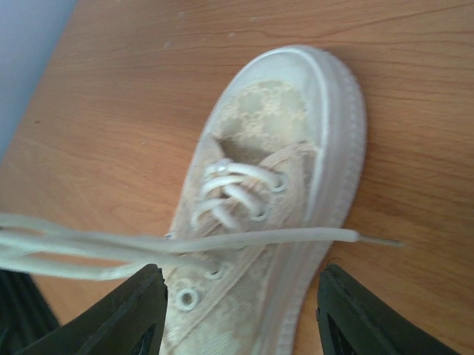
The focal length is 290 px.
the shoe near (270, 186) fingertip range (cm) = 5.2
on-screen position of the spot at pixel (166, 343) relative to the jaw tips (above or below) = below
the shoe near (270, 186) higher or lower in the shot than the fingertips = higher
